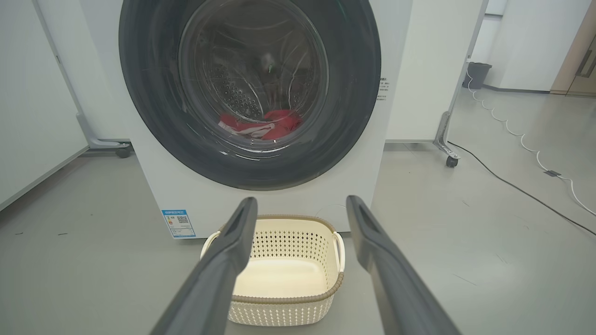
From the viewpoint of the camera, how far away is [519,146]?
1.39 m

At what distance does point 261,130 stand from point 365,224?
1.668 ft

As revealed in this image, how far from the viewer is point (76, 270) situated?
60.7 centimetres

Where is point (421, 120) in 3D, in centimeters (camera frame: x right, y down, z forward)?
(64.0, -31.0, 117.4)

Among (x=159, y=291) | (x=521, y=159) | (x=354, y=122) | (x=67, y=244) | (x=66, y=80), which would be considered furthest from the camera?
(x=521, y=159)

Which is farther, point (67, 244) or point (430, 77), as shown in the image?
point (430, 77)

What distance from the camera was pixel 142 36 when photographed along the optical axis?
38.4 cm

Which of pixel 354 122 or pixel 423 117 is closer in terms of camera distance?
pixel 354 122

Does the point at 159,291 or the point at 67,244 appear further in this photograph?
the point at 67,244

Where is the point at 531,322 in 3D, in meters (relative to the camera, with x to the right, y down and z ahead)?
(0.545, 0.334, 0.497)

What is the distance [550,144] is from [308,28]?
76.09 inches

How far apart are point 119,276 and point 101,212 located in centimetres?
35.3

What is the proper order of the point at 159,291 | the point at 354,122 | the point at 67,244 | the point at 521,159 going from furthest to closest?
the point at 521,159
the point at 67,244
the point at 159,291
the point at 354,122

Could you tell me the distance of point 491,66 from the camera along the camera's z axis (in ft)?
8.58

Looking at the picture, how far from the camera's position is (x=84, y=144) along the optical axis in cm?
107.6

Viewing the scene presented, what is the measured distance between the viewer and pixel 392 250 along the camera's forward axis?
7.2 cm

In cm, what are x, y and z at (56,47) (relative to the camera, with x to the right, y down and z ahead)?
(-103.1, -56.7, 88.6)

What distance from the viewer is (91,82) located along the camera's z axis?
980 mm

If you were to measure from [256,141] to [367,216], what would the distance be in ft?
1.58

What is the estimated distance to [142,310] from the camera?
0.52 meters

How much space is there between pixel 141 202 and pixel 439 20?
142.1 centimetres

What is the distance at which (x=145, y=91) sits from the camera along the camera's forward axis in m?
0.43

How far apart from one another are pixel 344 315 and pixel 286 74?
1.858 feet
